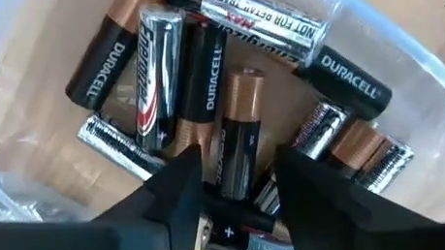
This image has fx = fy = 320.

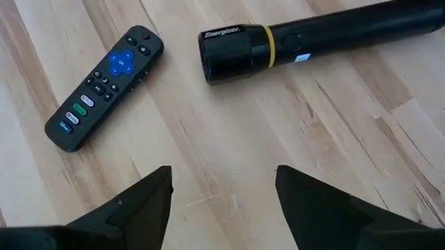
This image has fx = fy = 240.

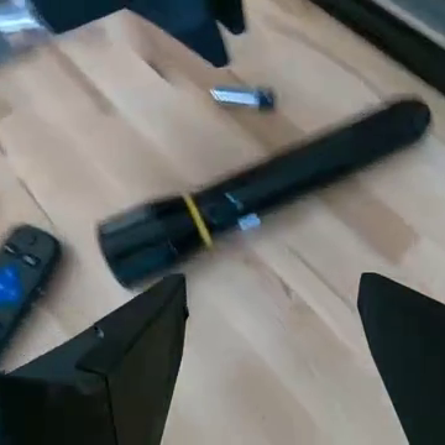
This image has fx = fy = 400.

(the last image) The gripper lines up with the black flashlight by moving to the left.
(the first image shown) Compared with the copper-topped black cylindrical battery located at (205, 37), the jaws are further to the right in the image.
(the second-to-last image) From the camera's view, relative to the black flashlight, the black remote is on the left.
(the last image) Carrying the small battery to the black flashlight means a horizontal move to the left in the frame.
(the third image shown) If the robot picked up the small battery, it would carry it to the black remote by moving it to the left in the frame.
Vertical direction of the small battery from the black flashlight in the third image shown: up
